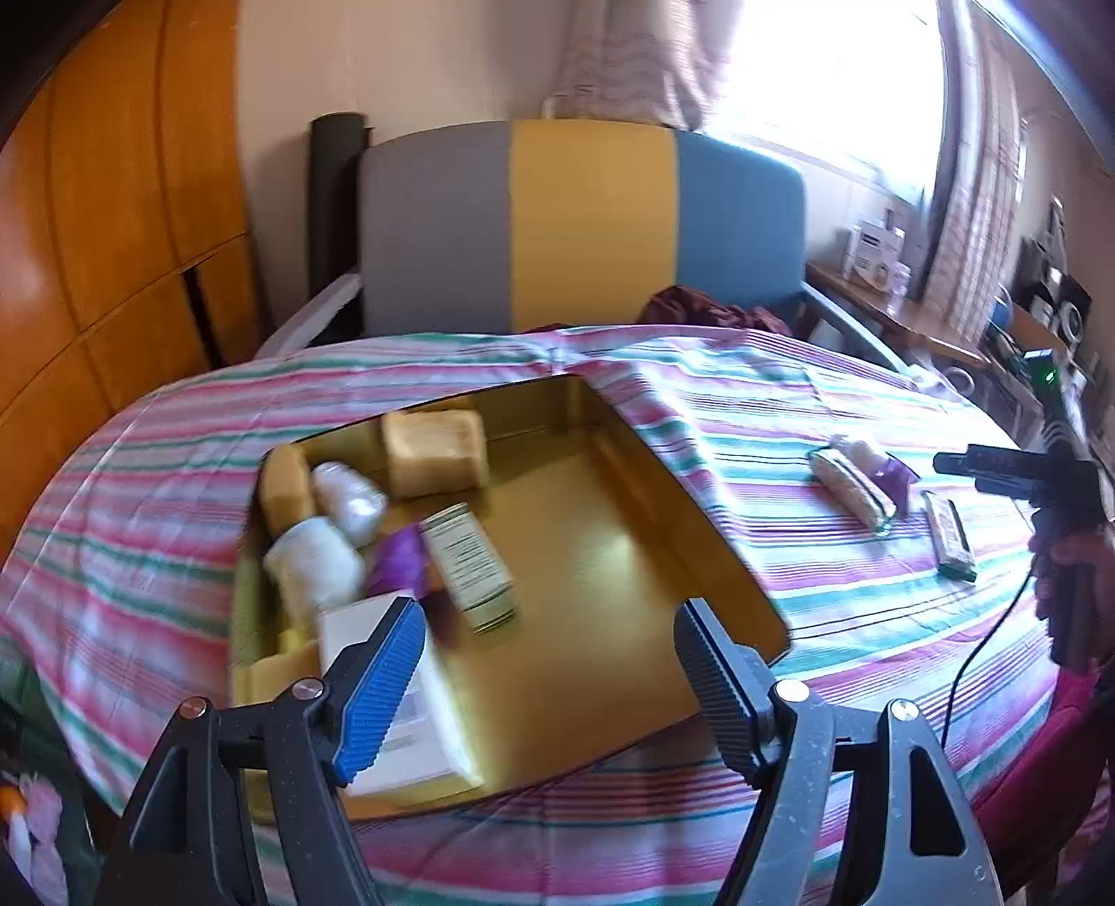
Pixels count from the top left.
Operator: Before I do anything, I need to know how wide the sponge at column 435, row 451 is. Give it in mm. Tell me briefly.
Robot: The sponge at column 435, row 451 is roughly 72 millimeters across.
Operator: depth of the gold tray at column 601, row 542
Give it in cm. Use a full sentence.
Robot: Along the camera's viewing axis, the gold tray at column 601, row 542 is 29.3 centimeters out.
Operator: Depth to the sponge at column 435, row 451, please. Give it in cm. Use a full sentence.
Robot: In camera coordinates, the sponge at column 435, row 451 has a depth of 29.9 centimeters.
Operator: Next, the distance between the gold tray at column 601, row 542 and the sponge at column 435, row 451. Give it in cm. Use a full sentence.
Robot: The actual distance between the gold tray at column 601, row 542 and the sponge at column 435, row 451 is close to 13.3 centimeters.
